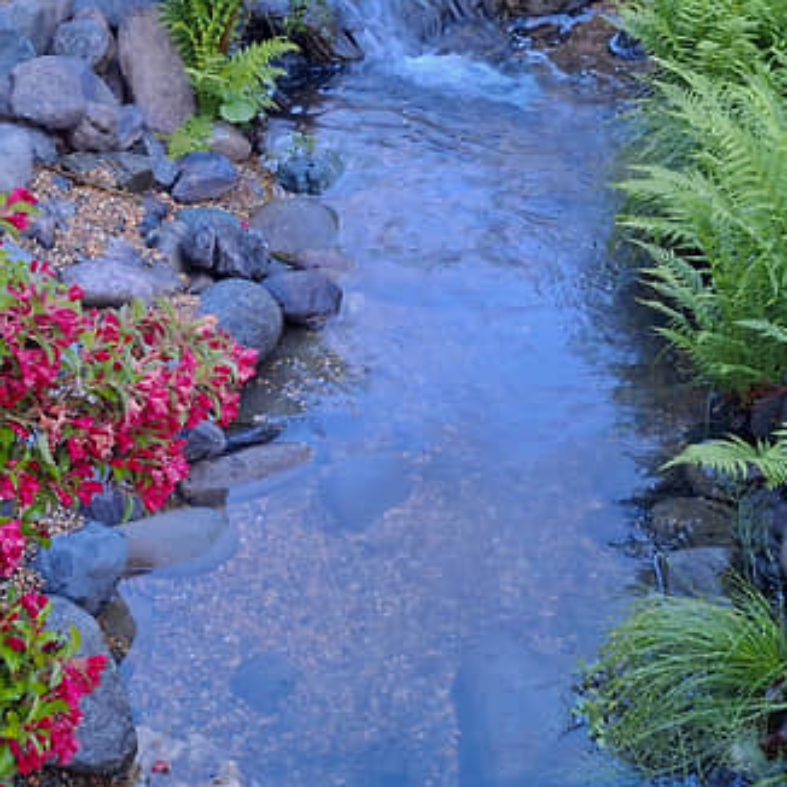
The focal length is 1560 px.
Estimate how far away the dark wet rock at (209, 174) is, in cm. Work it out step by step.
Opposite edges: (174, 178), (240, 178)
Real size ≈ 28.8 cm
Size in the image = 240 - 174 = 66 px
Distance = focal length · real size / size in the image = 1560 · 28.8 / 66 = 680.7 cm
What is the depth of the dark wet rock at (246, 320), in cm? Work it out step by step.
Opposite edges: (206, 288), (277, 347)
Real size ≈ 34.4 cm
Size in the image = √((277 - 206)² + (347 - 288)²) = 92 px
Distance = focal length · real size / size in the image = 1560 · 34.4 / 92 = 583.3 cm
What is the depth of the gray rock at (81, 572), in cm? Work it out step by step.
Opposite edges: (33, 566), (127, 566)
Real size ≈ 27.1 cm
Size in the image = 127 - 33 = 94 px
Distance = focal length · real size / size in the image = 1560 · 27.1 / 94 = 449.7 cm
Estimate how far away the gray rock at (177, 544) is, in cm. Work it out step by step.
Opposite edges: (126, 543), (233, 531)
Real size ≈ 33.4 cm
Size in the image = √((233 - 126)² + (543 - 531)²) = 108 px
Distance = focal length · real size / size in the image = 1560 · 33.4 / 108 = 482.4 cm
